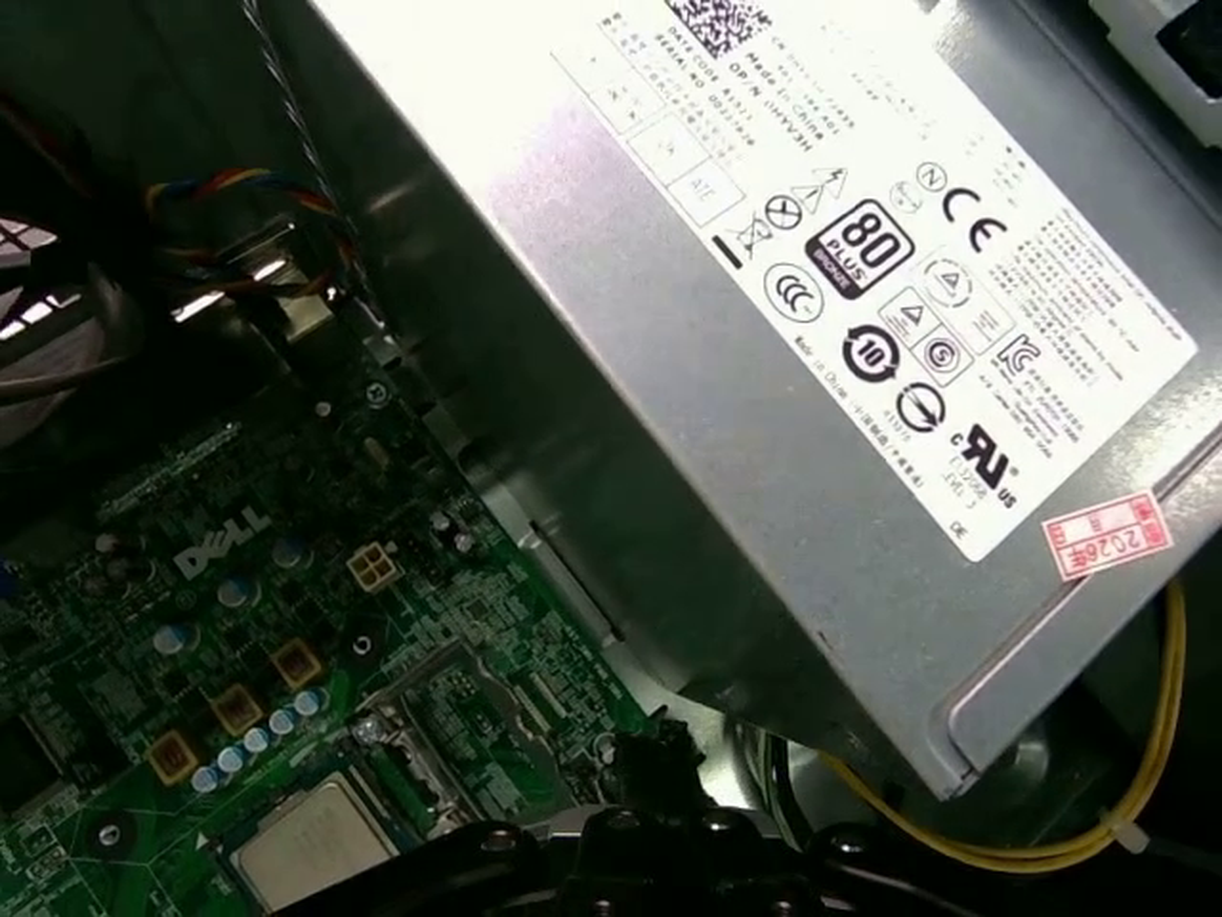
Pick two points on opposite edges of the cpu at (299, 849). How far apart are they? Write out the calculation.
Physical size: about 3.4 cm
Opposite edges: (243, 879), (372, 810)
Size in pixels = sqrt((372 - 243)^2 + (879 - 810)^2) = 146 px
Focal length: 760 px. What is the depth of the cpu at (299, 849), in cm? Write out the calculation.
Distance from the camera = focal length * physical size / size in pixels = 760 * 3.4 / 146 = 17.7 cm
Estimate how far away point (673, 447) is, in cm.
8.1
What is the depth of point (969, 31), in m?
0.097
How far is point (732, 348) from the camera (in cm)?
8.4
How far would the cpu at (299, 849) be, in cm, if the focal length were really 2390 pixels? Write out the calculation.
Distance from the camera = focal length * physical size / size in pixels = 2390 * 3.4 / 146 = 55.7 cm
